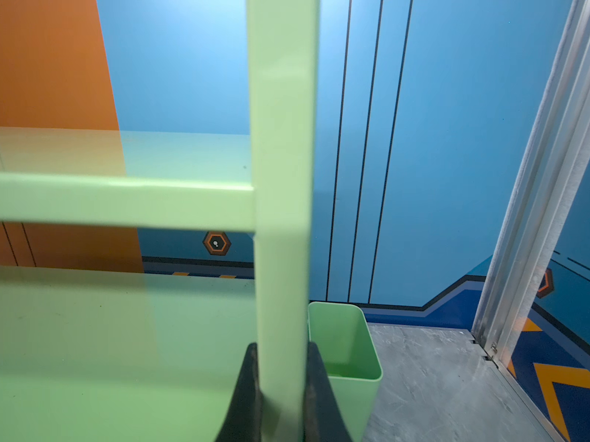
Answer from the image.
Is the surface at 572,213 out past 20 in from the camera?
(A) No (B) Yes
(A)

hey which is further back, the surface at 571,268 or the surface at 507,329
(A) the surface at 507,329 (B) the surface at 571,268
(A)

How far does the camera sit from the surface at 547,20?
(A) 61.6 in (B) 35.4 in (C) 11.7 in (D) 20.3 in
(C)

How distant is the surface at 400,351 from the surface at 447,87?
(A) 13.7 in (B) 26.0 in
(A)

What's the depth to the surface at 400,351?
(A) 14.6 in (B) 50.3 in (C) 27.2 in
(A)

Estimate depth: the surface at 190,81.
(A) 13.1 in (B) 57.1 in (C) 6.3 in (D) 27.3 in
(A)

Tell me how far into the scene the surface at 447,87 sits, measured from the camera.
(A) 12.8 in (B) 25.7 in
(A)

